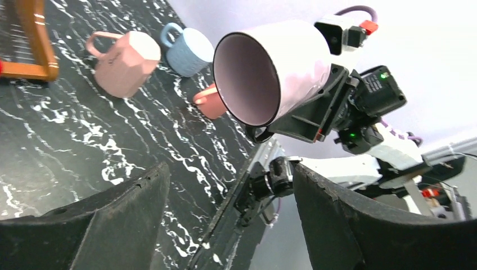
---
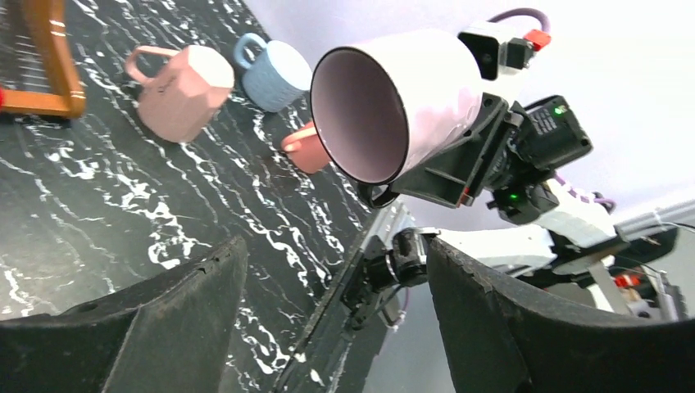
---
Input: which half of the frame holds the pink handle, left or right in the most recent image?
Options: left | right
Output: left
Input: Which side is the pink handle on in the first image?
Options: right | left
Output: left
